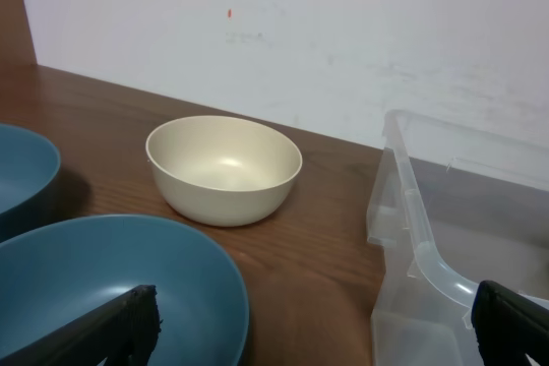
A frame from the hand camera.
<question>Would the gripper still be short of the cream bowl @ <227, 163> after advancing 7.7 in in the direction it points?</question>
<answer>yes</answer>
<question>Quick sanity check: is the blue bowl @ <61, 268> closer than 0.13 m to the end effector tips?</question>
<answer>no</answer>
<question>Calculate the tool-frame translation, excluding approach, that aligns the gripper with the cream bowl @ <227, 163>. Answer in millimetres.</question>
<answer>left: 112 mm, down: 99 mm</answer>
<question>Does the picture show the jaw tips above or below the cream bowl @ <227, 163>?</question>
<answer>below</answer>
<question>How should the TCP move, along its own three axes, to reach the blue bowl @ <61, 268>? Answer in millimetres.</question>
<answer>left: 178 mm, down: 86 mm, forward: 113 mm</answer>
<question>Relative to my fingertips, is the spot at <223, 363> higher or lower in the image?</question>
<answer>lower</answer>
